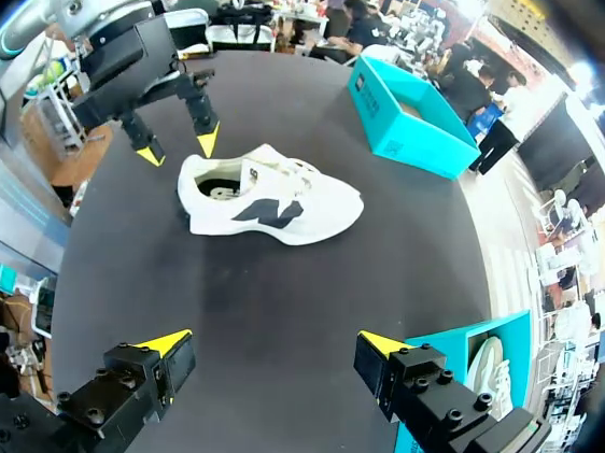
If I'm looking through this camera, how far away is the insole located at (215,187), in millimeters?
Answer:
332
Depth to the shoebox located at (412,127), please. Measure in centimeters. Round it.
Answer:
36
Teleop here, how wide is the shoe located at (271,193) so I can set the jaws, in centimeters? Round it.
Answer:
12
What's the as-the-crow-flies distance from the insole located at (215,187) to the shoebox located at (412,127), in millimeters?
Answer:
420
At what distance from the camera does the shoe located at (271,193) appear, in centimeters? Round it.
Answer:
28
